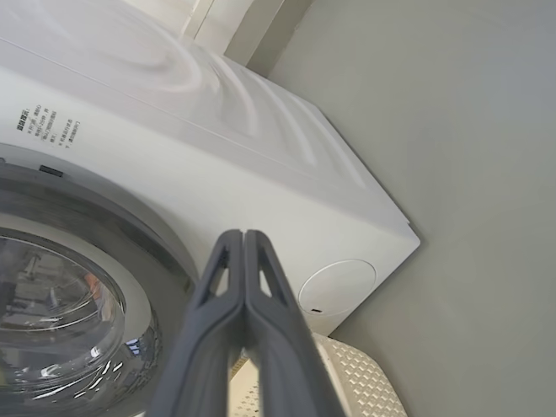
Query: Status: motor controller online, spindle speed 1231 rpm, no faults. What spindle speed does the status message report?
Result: The reported spindle speed is 1231 rpm.
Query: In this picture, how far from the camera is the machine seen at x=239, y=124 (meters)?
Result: 0.474 metres.
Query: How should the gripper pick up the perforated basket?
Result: Grip it by its rim and lift it slowly, keeping it level.
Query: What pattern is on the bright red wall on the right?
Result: The wall is plain grey, not red.
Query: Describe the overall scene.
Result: A white front-loading washing machine appears tilted in the view, set close to a plain grey wall. A cream-coloured perforated basket sits below it, and the dark grey jaws of a gripper reach in from the bottom edge.
